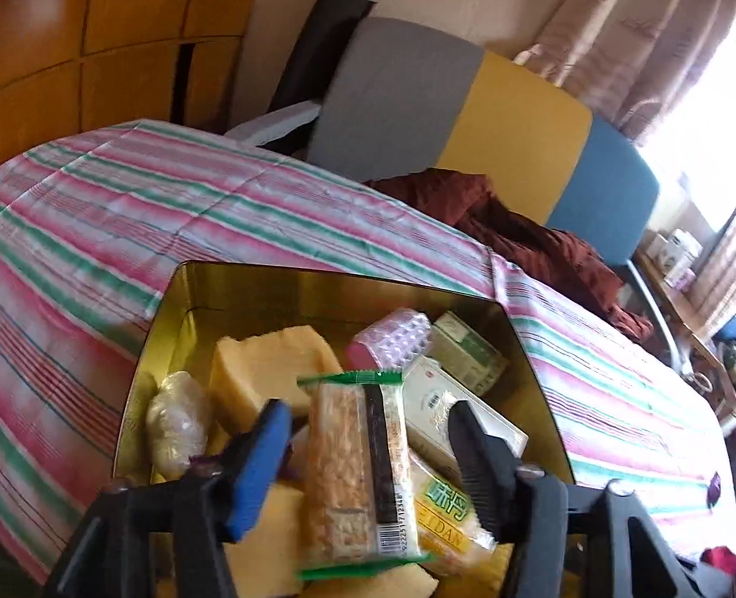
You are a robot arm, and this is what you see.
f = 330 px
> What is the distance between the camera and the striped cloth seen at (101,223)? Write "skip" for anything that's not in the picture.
approx. 272 mm
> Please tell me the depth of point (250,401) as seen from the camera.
approx. 157 mm
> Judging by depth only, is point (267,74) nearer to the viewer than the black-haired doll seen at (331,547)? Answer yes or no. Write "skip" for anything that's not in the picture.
skip
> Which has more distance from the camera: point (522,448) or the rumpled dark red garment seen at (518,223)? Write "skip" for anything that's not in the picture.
the rumpled dark red garment seen at (518,223)
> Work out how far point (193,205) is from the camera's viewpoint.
approx. 334 mm
